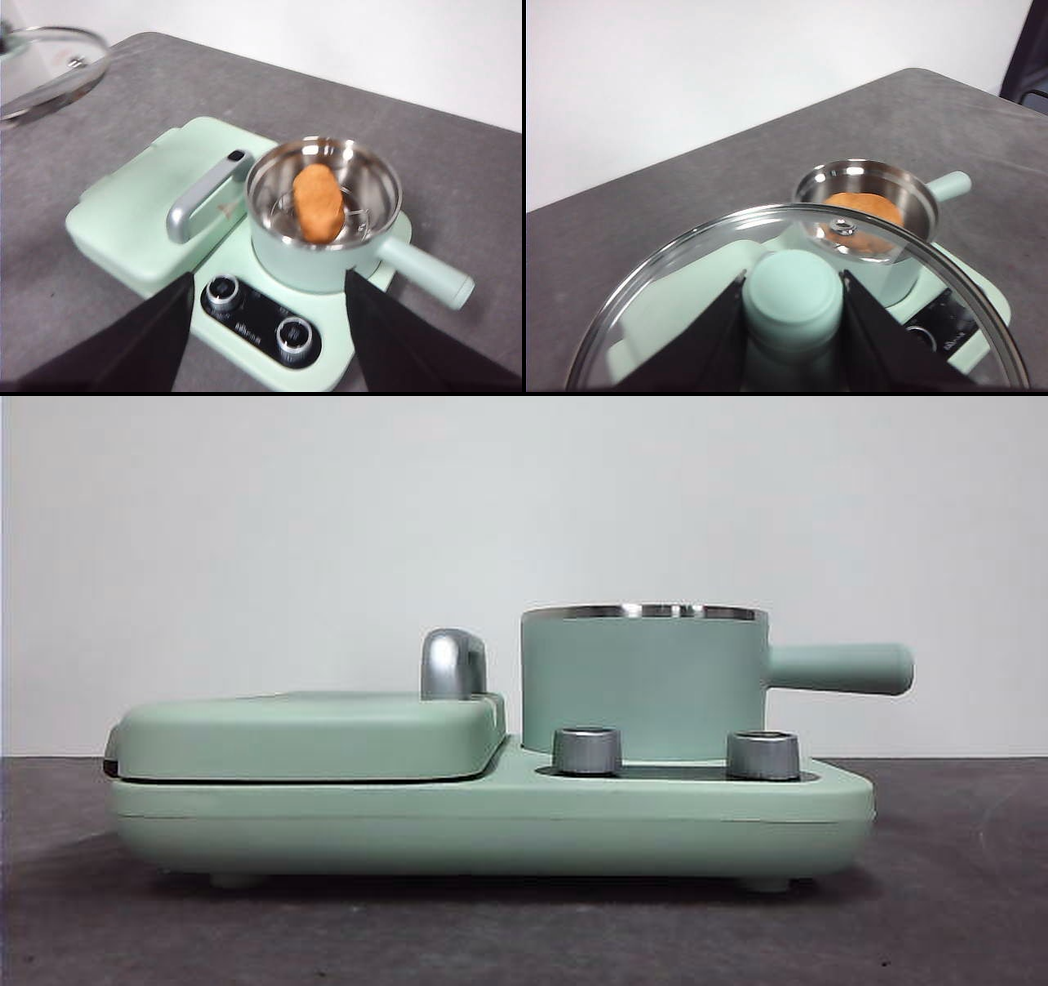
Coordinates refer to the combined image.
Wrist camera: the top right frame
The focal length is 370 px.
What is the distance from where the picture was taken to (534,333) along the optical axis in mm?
432

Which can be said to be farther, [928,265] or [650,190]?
[650,190]

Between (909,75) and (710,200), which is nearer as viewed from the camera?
(710,200)

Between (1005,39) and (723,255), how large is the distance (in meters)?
1.473

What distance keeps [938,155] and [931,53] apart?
496mm

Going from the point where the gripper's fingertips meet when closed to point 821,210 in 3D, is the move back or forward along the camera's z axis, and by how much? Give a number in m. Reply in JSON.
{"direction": "forward", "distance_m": 0.070}

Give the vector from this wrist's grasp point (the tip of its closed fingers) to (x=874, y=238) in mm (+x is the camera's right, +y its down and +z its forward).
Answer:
(39, -9, 60)

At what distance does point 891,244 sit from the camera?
17.9 cm

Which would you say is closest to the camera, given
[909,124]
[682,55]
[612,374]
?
[612,374]

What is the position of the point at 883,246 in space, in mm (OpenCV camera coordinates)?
(44, 24, 181)

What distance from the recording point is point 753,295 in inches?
4.19

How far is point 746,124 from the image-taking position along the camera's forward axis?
77.7 cm

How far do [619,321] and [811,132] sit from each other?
0.654m

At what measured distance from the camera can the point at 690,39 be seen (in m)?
0.612

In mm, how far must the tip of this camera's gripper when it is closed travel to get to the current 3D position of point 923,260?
75

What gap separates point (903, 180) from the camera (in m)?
0.435

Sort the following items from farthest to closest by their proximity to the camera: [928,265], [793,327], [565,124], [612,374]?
1. [565,124]
2. [928,265]
3. [612,374]
4. [793,327]

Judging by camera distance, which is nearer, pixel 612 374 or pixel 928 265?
pixel 612 374

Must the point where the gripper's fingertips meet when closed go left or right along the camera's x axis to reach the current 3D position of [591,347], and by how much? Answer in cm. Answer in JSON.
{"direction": "left", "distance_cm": 7.8}

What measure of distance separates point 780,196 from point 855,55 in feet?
1.479

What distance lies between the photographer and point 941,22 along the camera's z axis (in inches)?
39.83

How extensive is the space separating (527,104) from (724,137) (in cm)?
33.3

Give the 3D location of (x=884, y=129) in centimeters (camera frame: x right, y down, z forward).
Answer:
(19.4, -14.1, 78.1)

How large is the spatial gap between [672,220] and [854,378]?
523 mm

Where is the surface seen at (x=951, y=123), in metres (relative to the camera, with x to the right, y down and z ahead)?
(0.341, -0.158, 0.802)

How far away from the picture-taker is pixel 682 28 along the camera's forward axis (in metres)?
0.595

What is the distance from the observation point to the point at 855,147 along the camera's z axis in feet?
2.393
